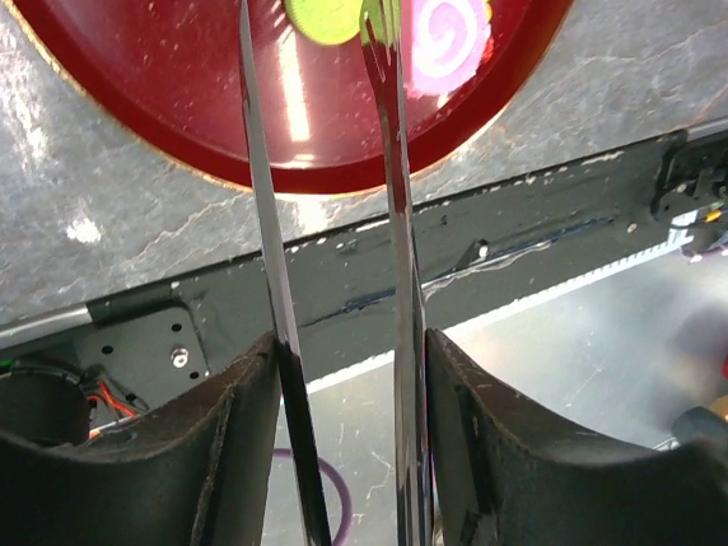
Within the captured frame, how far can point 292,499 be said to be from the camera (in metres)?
0.438

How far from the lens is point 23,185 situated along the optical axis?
0.781 feet

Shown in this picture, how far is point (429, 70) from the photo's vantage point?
0.259 m

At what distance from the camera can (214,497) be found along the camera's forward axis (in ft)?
0.251

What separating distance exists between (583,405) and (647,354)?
0.324 ft

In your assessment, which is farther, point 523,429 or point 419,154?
point 419,154

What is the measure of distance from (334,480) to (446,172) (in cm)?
28.8

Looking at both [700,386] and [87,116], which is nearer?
[87,116]

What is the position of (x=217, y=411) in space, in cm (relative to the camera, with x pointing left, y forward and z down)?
(2.5, 8.5, 2.4)

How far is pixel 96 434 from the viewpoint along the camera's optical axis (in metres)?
0.306

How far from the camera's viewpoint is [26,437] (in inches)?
8.94

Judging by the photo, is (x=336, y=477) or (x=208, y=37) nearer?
(x=208, y=37)

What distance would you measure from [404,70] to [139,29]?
0.420 ft

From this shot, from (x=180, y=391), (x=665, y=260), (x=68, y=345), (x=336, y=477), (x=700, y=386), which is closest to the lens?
(x=68, y=345)

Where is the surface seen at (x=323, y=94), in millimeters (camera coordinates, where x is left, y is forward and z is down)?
(22, 278, -99)

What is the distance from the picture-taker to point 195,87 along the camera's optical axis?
24.7 cm

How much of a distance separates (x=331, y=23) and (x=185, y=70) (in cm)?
7.7

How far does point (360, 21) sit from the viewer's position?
0.848 feet

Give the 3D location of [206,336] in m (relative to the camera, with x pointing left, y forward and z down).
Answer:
(0.102, 0.321, 0.041)

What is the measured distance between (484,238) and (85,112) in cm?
27.7

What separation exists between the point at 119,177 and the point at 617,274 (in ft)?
1.455

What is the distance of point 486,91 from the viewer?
31.2 centimetres

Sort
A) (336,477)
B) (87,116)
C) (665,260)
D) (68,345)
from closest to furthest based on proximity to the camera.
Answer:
1. (87,116)
2. (68,345)
3. (336,477)
4. (665,260)
